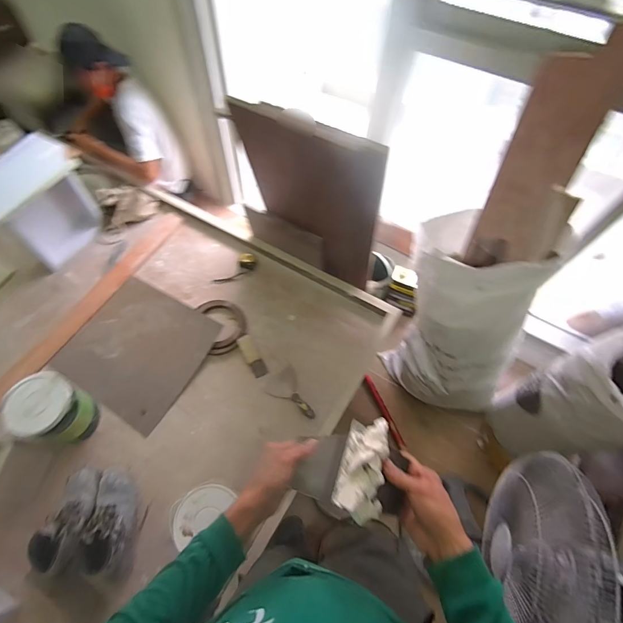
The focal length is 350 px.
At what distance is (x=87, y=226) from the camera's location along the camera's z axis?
5.230 feet

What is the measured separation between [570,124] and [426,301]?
0.58 metres

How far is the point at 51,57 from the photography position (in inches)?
76.46

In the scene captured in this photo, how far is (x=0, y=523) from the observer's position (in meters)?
0.97

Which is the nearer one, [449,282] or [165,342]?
[449,282]

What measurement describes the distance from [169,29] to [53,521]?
1.77m

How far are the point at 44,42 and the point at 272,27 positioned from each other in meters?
1.32

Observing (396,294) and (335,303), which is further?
(396,294)

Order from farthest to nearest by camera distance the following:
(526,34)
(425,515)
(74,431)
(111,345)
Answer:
1. (111,345)
2. (74,431)
3. (526,34)
4. (425,515)

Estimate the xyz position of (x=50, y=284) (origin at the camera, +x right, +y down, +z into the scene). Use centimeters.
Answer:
(-108.2, -10.8, 136.6)

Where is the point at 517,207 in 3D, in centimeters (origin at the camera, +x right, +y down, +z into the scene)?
(61.0, -30.4, 111.6)

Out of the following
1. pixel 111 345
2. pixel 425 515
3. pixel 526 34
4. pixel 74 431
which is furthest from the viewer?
pixel 111 345

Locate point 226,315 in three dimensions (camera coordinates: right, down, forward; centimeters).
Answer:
(-33.5, 2.0, 133.8)

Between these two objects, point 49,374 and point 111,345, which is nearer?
point 49,374

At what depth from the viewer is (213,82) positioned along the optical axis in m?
1.57

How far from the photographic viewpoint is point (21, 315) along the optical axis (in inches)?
51.01

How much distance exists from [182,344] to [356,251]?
706 mm

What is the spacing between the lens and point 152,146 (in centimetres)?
155.7

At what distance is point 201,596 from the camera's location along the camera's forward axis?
389mm

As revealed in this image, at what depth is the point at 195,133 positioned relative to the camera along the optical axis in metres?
1.77

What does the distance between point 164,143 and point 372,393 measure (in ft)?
5.00

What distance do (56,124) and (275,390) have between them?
7.455ft

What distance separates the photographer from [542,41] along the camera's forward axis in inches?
35.45
